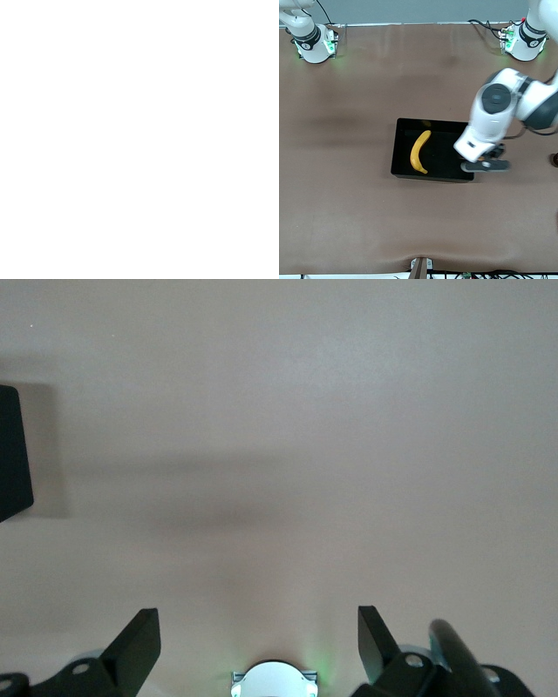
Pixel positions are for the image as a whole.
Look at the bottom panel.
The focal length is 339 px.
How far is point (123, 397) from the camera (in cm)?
59.5
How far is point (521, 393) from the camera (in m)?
0.572
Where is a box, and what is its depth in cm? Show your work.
Pixel: (13, 453)
Opposite edges: (17, 389), (17, 513)
Size in pixels = 513 − 389 = 124 px
Actual size ≈ 21.7 cm
Distance = focal length × actual size / size in pixels = 339 × 21.7 / 124 = 59.3 cm
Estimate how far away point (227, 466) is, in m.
0.622
